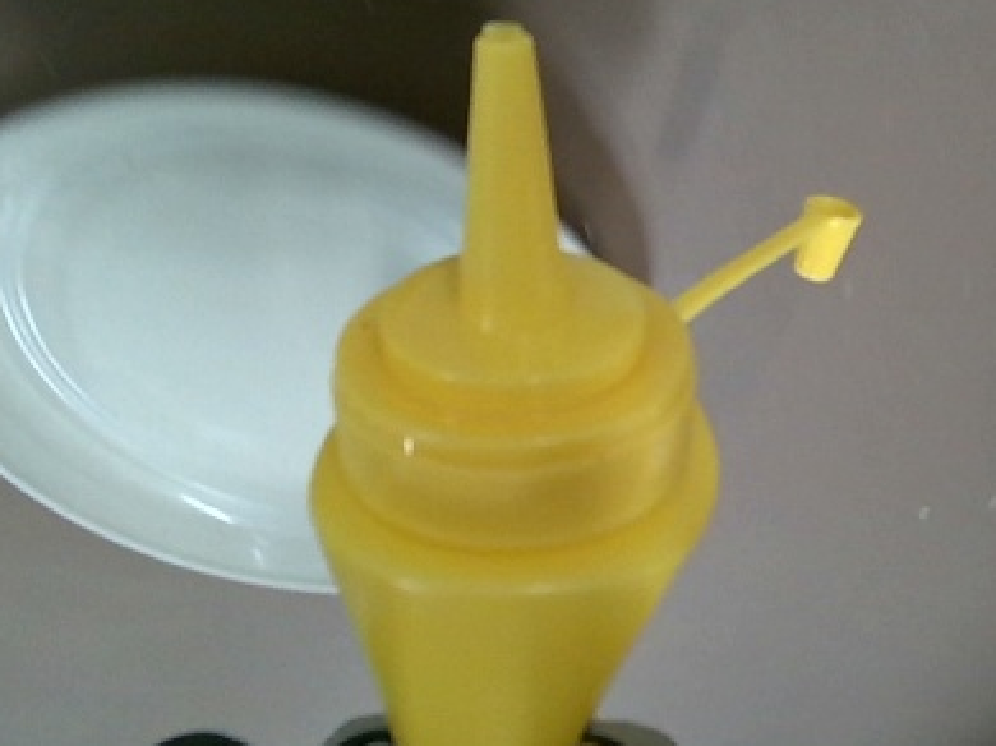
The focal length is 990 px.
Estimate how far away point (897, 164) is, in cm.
24.3
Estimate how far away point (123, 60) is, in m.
0.221
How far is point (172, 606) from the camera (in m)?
0.393
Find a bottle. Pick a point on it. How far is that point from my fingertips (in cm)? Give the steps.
Where the fingertips would meet: pixel (533, 683), depth ≈ 16.4 cm
Bottle: pixel (504, 476), depth ≈ 9.1 cm
Forward = object depth − fingertip depth = 9.1 − 16.4 = -7.3 cm
Right of the fingertips ≈ 0.2 cm
Down from the fingertips ≈ -4.6 cm
Distance = √(forward² + right² + down²) = √((-7.3)² + 0.2² + (-4.6)²) = 8.6 cm
